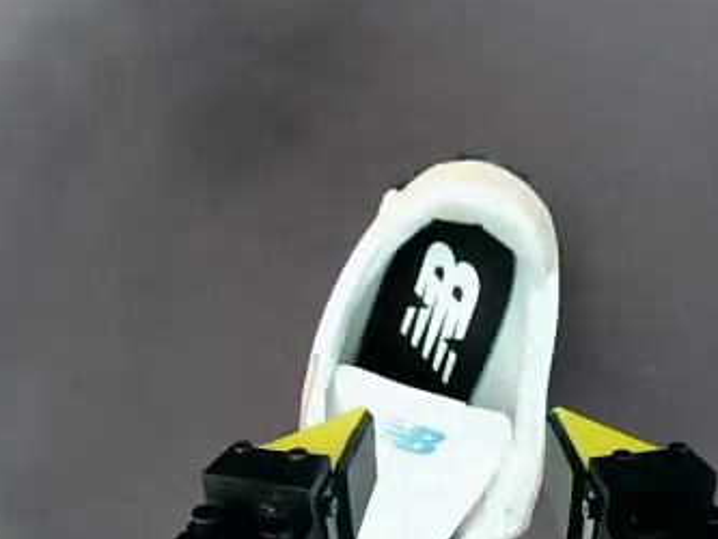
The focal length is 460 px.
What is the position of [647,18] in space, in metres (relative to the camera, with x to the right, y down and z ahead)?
(0.187, -0.173, 0.227)

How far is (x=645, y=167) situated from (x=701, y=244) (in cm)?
6.2

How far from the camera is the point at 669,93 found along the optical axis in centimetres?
22.5

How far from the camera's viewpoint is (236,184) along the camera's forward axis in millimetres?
266

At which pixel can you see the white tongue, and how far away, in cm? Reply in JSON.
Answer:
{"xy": [417, 443], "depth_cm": 14.9}

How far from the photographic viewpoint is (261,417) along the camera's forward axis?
0.261m

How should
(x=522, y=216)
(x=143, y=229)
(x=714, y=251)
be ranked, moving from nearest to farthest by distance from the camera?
(x=522, y=216), (x=714, y=251), (x=143, y=229)

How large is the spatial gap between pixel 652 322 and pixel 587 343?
44 millimetres

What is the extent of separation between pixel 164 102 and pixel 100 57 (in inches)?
3.62

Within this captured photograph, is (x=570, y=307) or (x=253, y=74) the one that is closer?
(x=570, y=307)

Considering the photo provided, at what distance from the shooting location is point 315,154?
258 mm

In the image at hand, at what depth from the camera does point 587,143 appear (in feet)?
0.768

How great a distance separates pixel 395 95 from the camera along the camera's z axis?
0.252m

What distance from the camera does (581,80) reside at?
23.5cm

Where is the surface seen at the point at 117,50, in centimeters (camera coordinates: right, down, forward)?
(-19.6, -15.9, 28.6)

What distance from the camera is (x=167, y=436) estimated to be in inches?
10.67

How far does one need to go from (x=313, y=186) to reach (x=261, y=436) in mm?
151

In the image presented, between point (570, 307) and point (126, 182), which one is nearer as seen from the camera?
point (570, 307)
